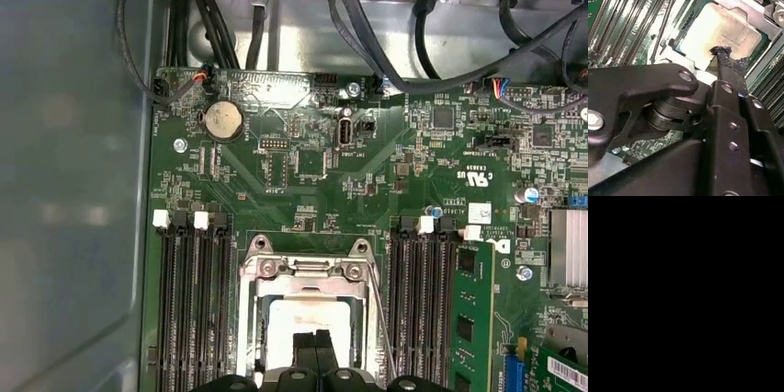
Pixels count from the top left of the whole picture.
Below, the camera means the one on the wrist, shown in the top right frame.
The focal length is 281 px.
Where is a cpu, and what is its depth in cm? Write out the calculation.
Location: (714, 27)
Opposite edges: (694, 63), (742, 16)
Apparent size = sqrt((742 - 694)^2 + (63 - 16)^2) = 67 px
Real size ≈ 4.4 cm
Depth = focal length * real size / apparent size = 281 * 4.4 / 67 = 18.5 cm
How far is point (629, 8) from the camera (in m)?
0.18
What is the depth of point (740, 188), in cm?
6.8
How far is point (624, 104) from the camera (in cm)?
8.8
